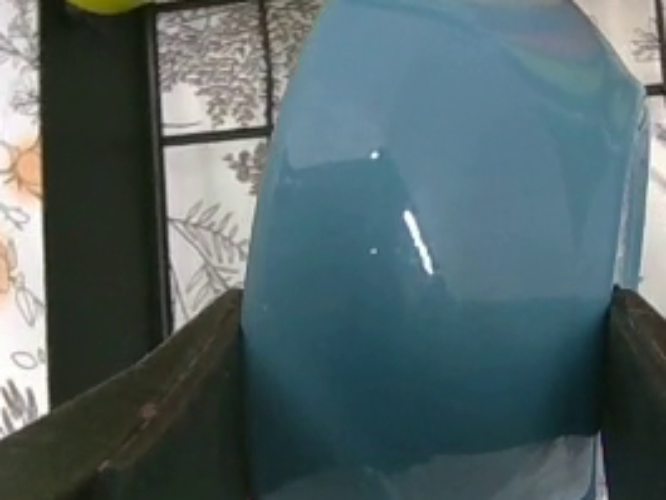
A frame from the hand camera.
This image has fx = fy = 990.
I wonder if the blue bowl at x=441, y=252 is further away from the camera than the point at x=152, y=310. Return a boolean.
false
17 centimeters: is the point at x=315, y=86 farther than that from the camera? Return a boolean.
false
